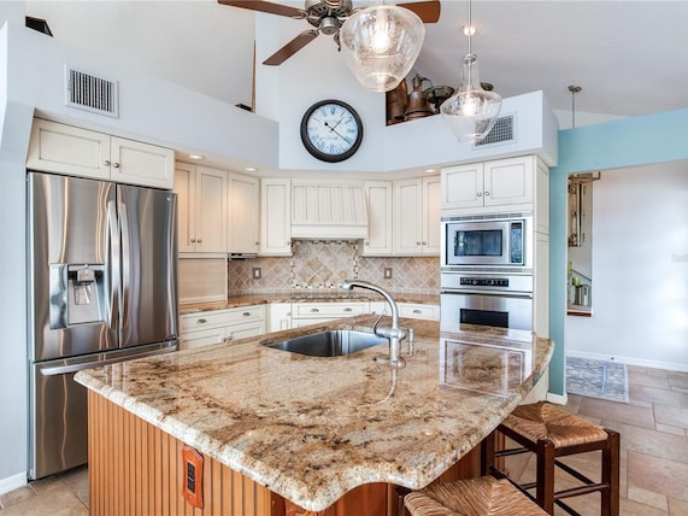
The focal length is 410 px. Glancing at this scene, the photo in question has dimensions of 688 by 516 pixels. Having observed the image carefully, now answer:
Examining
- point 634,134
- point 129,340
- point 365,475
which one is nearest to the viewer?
point 365,475

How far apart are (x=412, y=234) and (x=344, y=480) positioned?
374 cm

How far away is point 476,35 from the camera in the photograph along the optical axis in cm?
345

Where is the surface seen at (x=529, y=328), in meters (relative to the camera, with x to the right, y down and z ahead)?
(1.52, 0.58, 3.40)

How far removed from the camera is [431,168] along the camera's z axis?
3.86 meters

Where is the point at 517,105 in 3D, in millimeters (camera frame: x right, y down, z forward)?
(1388, -1223, 3319)

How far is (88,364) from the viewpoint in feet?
8.07

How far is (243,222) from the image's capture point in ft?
13.3

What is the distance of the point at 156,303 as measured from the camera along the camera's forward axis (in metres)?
2.85

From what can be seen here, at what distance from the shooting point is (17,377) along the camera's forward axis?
2249 millimetres

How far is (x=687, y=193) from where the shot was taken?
15.5ft

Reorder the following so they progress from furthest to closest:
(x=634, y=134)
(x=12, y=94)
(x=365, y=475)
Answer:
(x=634, y=134) → (x=12, y=94) → (x=365, y=475)

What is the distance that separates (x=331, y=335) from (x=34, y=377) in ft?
5.70

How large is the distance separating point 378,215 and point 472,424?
11.7 feet

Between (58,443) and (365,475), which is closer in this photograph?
(365,475)

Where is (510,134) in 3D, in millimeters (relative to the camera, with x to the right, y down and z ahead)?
(1342, -999, 3347)

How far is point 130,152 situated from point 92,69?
543 millimetres

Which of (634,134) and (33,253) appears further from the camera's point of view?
(634,134)

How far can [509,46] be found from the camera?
3.53m

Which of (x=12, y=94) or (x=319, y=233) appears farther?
(x=319, y=233)

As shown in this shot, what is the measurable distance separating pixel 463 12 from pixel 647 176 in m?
3.36

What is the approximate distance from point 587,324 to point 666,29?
11.9ft

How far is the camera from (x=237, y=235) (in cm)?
399
